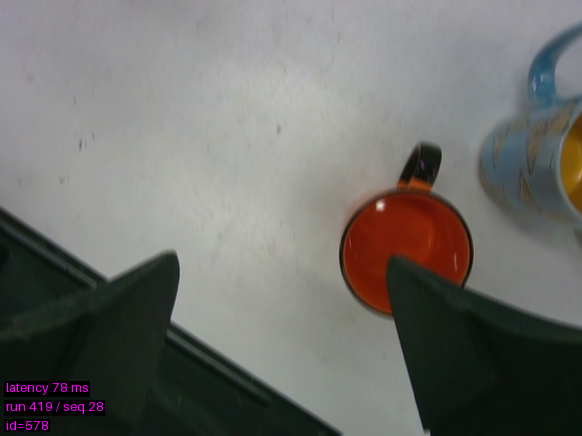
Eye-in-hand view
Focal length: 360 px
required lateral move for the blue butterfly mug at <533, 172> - right
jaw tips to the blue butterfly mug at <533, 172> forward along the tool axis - 77mm
